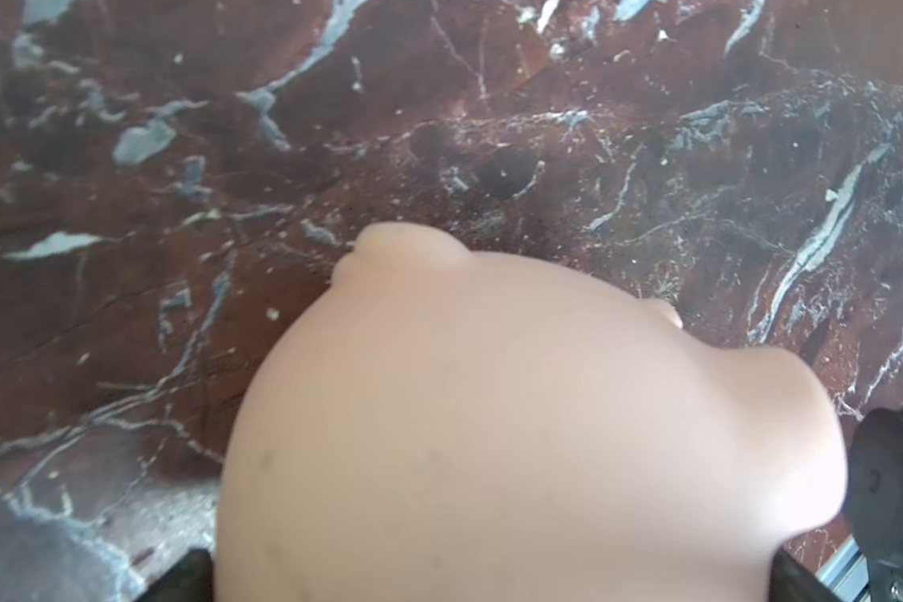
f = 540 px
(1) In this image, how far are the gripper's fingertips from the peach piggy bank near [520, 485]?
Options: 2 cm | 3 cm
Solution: 3 cm
